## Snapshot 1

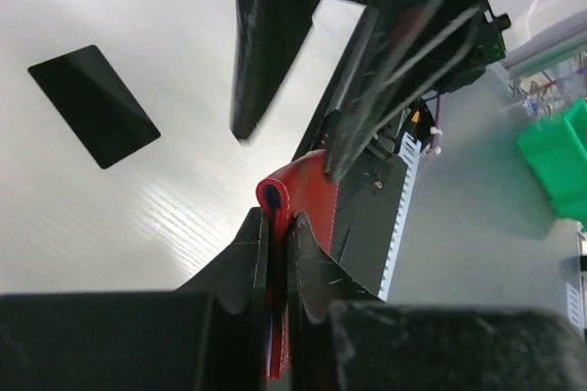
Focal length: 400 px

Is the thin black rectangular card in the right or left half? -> left
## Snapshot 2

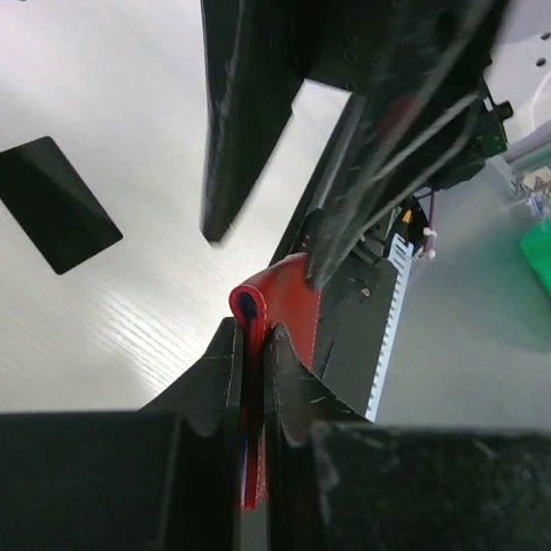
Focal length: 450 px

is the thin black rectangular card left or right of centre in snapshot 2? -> left
